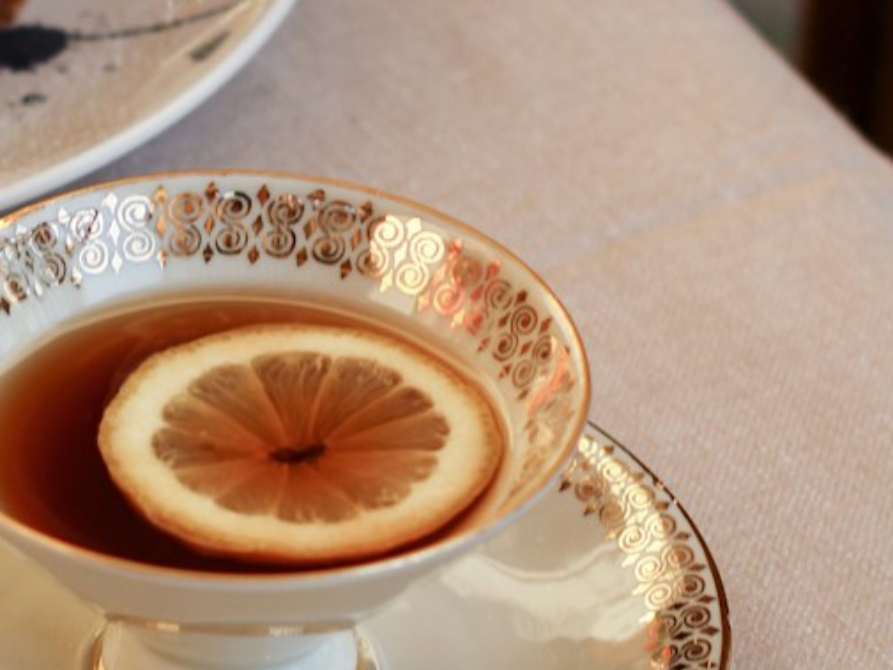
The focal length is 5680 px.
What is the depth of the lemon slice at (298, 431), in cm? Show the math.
Endpoints: (97, 444), (502, 444)
True span ≈ 5.9 cm
Apparent span = 502 − 97 = 405 px
Depth = focal length × true span / apparent span = 5680 × 5.9 / 405 = 82.7 cm
